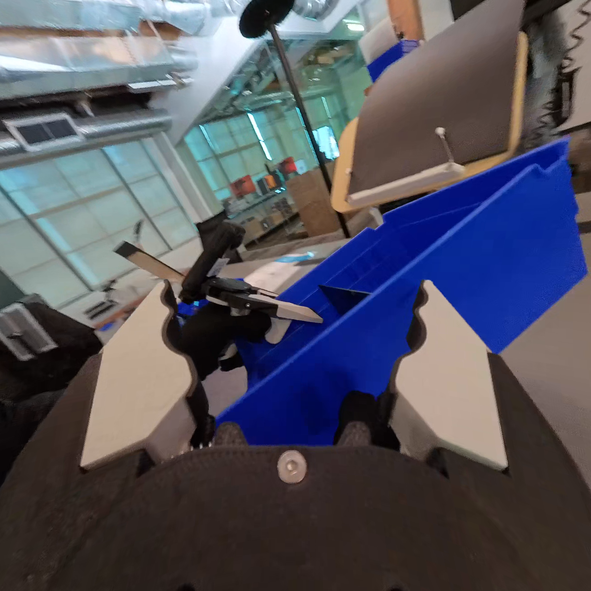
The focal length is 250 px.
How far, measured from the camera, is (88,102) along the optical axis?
381.7cm

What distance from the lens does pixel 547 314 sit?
0.299m

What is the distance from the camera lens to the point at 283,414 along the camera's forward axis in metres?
0.136

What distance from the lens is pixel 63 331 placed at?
1657 mm

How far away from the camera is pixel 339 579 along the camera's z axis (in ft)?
0.121

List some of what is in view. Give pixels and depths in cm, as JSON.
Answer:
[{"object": "dark board", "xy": [432, 112], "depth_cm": 44.7}]

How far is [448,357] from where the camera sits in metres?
0.079

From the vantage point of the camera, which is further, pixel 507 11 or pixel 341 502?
pixel 507 11

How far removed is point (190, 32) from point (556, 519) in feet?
14.083

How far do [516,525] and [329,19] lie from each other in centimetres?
495.1

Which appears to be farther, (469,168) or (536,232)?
(469,168)

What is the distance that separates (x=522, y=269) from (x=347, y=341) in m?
0.130

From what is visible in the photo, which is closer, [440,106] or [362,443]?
[362,443]

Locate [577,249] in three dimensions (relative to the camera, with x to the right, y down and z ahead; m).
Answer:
(0.197, -0.032, 0.173)

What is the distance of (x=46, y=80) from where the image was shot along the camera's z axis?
7.953 ft

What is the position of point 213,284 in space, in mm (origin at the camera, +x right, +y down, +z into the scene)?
(-105, -14, 317)

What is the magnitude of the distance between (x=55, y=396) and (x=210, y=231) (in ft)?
5.720

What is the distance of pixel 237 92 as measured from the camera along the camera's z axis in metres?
4.502
